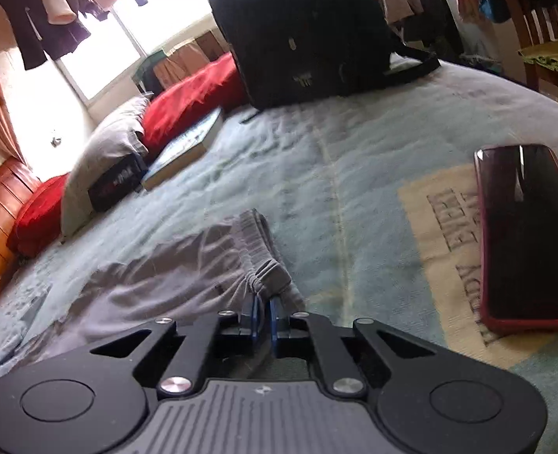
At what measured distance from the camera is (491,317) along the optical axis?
0.378 ft

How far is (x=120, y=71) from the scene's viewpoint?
2.136m

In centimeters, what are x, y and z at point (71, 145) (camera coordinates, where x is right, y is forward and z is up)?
(-177.9, 198.3, 72.2)

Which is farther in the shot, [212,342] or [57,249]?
[57,249]

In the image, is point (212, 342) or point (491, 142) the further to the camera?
point (491, 142)

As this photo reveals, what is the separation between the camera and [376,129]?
0.315 m

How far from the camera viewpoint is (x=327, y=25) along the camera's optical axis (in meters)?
0.422

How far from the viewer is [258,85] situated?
1.929 ft

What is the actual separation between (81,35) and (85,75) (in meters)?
0.615

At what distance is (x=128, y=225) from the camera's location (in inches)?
19.39

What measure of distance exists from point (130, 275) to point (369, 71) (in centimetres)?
49.6

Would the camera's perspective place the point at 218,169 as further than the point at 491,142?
Yes

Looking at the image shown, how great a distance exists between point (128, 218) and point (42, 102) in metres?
2.359

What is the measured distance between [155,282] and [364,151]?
251mm

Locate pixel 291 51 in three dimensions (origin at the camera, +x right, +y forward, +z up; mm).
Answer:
(28, 481, 331)

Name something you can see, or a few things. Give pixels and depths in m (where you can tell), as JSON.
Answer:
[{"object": "waistband", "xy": [269, 273], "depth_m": 0.160}, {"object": "phone", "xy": [527, 238]}]

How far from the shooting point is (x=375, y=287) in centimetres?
17.1

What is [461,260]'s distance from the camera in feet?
0.507
